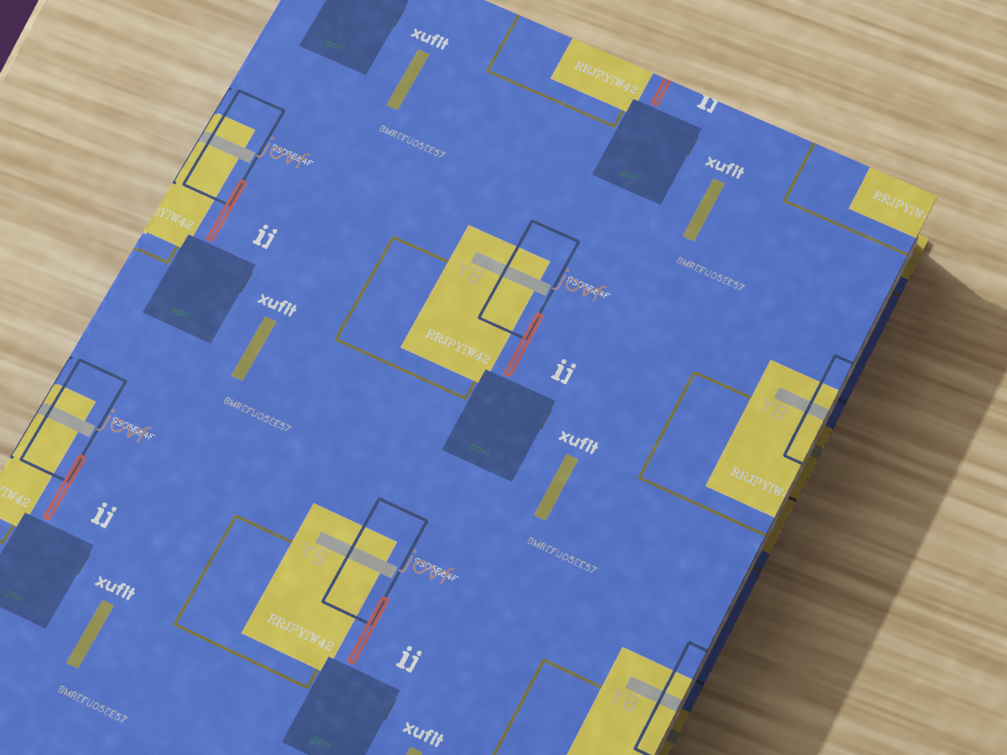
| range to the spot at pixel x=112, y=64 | 29.1 in |
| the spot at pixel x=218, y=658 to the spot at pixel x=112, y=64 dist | 5.1 in |
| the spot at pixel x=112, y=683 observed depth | 26.3 in |
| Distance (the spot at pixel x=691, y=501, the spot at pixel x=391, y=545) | 2.1 in |
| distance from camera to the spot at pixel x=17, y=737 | 26.2 in |
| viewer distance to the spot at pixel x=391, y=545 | 26.7 in |
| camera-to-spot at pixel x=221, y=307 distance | 27.4 in |
